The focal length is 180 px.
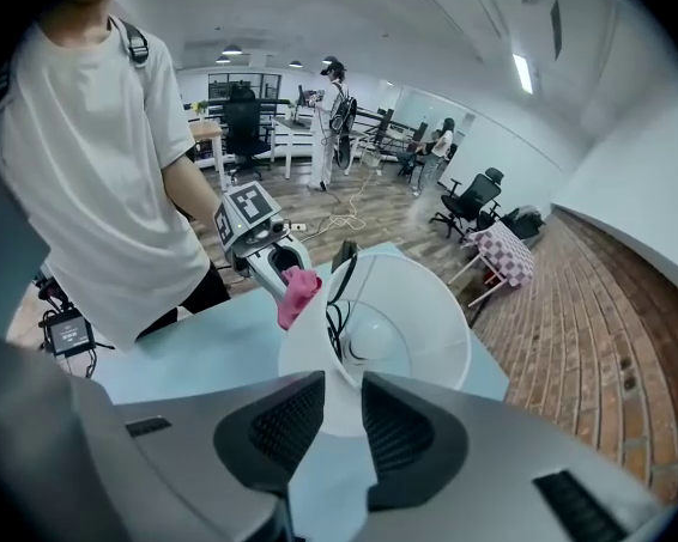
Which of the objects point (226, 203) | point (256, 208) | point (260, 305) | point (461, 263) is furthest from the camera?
point (461, 263)

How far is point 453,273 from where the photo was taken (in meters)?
1.996

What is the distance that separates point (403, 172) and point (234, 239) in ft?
14.167

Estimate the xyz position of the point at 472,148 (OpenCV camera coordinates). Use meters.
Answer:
(2.888, -2.730, 2.961)

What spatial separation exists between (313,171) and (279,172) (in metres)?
0.652

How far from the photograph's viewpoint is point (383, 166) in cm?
373.7

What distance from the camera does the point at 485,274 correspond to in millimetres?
2174

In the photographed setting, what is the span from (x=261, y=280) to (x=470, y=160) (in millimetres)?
4824

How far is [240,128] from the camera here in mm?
1913

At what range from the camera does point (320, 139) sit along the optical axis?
1920 millimetres

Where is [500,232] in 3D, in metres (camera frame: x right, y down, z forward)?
(1.561, -0.392, 1.374)

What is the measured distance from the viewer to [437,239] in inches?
93.11

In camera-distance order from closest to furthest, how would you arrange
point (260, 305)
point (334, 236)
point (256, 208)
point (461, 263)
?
point (256, 208)
point (260, 305)
point (334, 236)
point (461, 263)

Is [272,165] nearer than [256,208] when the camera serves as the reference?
No

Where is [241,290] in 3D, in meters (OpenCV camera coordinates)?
(-0.759, 0.144, 1.306)

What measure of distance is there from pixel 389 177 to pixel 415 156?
75.2cm

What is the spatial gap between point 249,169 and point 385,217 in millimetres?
2169

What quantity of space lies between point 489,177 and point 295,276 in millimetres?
3141

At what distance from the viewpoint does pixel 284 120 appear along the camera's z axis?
84.25 inches

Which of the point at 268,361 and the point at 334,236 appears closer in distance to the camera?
the point at 268,361

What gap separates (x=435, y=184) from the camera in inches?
155.52

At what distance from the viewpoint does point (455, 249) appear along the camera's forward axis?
2.351 metres

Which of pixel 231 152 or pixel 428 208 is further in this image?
pixel 428 208
